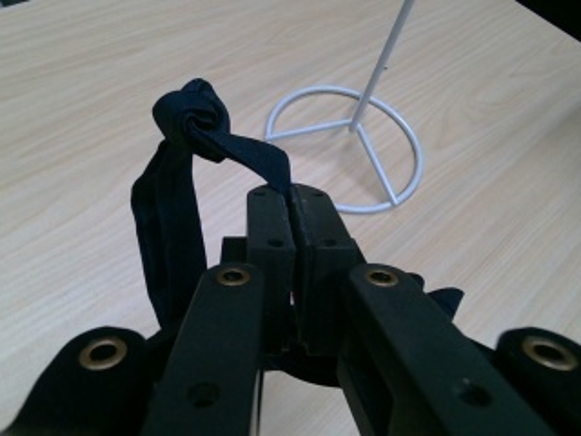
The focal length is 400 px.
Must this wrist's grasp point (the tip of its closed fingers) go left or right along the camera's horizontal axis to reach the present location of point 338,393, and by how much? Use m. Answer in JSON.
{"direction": "right", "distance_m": 0.028}

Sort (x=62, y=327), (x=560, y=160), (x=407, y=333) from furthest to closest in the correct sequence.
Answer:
1. (x=560, y=160)
2. (x=62, y=327)
3. (x=407, y=333)

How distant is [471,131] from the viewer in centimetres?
38.9

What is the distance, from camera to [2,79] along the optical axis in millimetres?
311

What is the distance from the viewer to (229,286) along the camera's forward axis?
7.4 centimetres

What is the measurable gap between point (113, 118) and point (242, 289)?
0.293m

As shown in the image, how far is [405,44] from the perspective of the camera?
1.446ft

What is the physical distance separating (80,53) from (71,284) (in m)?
0.224

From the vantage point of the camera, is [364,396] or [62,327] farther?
[62,327]

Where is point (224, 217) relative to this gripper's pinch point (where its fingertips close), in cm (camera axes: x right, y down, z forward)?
(-5.0, -0.3, 17.5)

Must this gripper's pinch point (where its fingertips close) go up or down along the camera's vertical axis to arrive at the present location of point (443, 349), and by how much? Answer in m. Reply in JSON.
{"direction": "down", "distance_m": 0.017}

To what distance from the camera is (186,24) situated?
0.390 m

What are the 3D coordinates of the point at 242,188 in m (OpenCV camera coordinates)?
(-0.038, -0.023, 0.304)

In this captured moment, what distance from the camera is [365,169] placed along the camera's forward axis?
33.7 centimetres

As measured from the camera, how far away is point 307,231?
0.301 ft

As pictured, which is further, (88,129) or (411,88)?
(411,88)

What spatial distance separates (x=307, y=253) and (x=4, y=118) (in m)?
0.321

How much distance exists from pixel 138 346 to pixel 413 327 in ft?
0.144

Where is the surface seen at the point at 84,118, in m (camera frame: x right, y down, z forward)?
(-0.168, -0.081, 0.307)

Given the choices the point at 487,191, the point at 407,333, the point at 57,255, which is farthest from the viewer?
the point at 487,191

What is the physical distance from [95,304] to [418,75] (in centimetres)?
37.0

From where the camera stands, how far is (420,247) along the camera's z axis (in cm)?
30.9

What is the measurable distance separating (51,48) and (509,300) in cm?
43.6

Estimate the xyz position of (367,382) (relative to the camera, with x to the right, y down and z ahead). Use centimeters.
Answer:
(1.4, 3.1, 7.5)

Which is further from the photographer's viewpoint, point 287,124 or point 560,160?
point 560,160

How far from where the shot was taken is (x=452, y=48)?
45.5 centimetres

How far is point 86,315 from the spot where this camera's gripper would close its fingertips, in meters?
0.185
